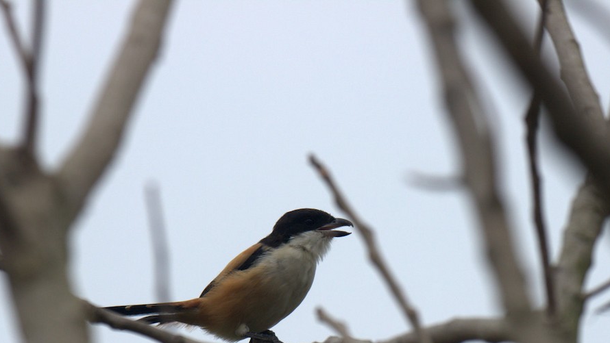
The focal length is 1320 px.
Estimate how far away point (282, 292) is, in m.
0.986
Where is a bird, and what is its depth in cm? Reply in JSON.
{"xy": [255, 283], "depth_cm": 97.9}
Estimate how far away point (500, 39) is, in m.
0.436
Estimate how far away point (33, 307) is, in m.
0.458
